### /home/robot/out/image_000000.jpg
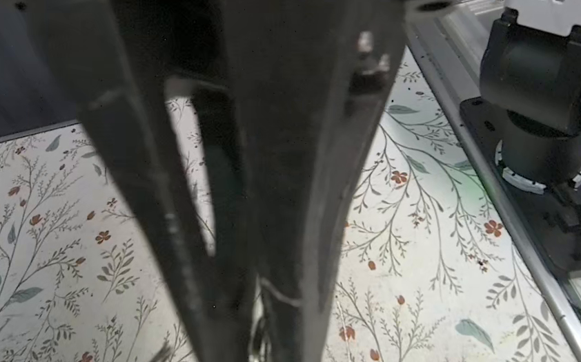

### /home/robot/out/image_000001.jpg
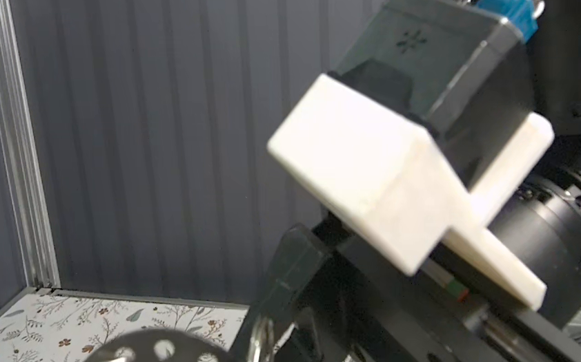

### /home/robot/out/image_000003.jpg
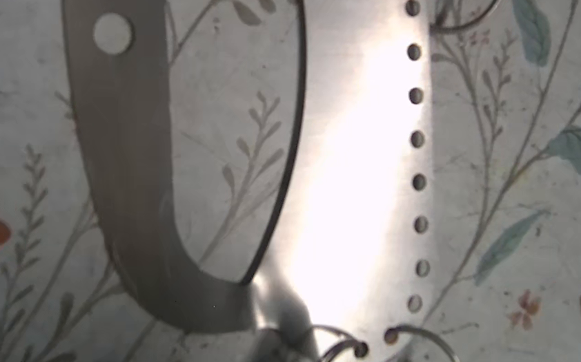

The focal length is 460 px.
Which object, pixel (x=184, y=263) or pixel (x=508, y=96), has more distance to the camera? pixel (x=508, y=96)
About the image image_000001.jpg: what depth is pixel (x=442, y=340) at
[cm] about 13.6 cm
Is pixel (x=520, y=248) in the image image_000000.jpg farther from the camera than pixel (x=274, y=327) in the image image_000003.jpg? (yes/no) yes
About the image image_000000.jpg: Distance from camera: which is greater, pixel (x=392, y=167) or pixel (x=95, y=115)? pixel (x=392, y=167)
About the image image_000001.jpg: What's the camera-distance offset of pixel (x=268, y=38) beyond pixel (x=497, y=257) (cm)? about 51.5 cm
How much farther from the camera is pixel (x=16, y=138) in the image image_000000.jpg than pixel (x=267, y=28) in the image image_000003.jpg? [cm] 55.2 cm
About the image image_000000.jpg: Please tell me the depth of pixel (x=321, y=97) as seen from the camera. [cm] about 6.9 cm
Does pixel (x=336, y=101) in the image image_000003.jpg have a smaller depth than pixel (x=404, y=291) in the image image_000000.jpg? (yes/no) yes
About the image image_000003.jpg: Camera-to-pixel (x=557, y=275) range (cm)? about 14.8 cm
